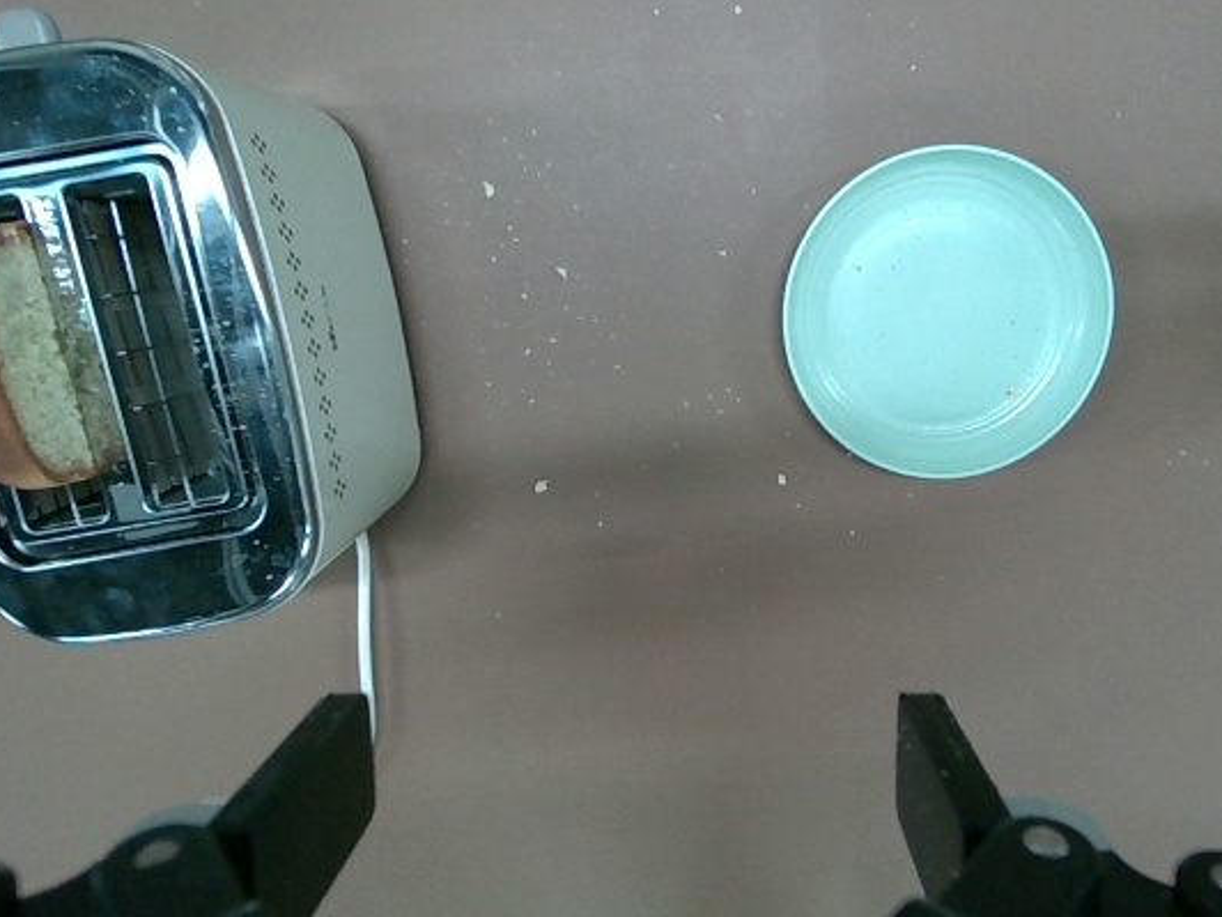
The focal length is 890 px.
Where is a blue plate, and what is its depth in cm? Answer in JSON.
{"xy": [949, 297], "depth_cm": 54.5}
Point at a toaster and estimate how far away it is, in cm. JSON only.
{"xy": [198, 210], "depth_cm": 35.7}
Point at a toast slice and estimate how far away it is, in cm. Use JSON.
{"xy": [35, 412], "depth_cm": 33.7}
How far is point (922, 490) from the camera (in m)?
0.57
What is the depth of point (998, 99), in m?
0.53
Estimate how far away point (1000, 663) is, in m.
0.59
